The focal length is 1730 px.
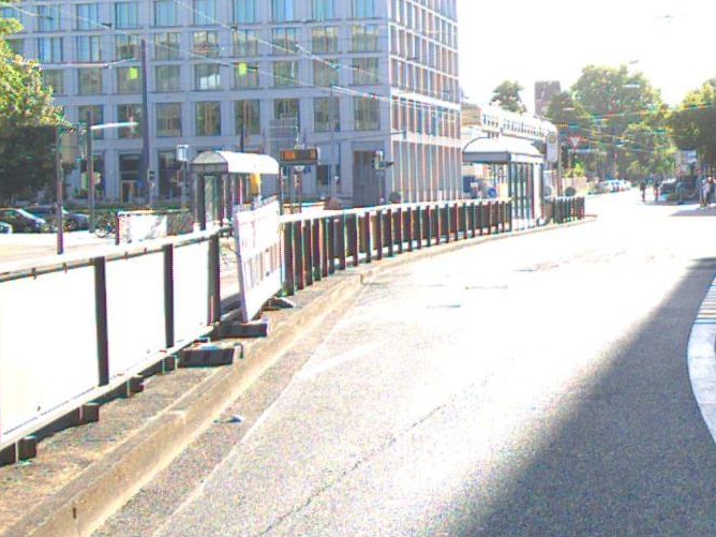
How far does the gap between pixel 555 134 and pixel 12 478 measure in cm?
6249

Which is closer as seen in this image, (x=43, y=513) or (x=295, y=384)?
(x=43, y=513)

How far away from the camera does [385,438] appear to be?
10735 millimetres

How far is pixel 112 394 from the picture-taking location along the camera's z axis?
11602mm

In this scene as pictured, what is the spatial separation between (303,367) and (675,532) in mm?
7446

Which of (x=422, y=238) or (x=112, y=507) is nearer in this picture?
(x=112, y=507)

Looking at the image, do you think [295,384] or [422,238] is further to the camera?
[422,238]

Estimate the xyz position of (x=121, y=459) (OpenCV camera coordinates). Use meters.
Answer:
(-1.14, 0.89, 8.74)

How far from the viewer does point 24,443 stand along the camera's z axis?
8.99 metres

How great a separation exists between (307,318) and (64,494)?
419 inches

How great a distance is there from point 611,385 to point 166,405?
12.5ft

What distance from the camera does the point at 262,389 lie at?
13.3 metres

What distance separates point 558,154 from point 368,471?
61.0 metres

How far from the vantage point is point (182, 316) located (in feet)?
45.9

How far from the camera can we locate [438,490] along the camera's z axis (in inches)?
352

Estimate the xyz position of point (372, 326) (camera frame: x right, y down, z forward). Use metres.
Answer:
(0.17, 0.60, 19.07)

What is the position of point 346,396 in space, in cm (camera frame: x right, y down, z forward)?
(-8, 89, 1287)

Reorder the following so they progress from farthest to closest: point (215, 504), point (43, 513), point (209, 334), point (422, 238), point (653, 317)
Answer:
point (422, 238)
point (653, 317)
point (209, 334)
point (215, 504)
point (43, 513)

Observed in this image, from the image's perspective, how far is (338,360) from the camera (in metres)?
15.4

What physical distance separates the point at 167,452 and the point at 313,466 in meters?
0.81

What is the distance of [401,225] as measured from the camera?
38564 millimetres

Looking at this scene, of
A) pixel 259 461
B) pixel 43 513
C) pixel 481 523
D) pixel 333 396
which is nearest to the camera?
pixel 43 513

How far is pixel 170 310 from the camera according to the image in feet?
44.5
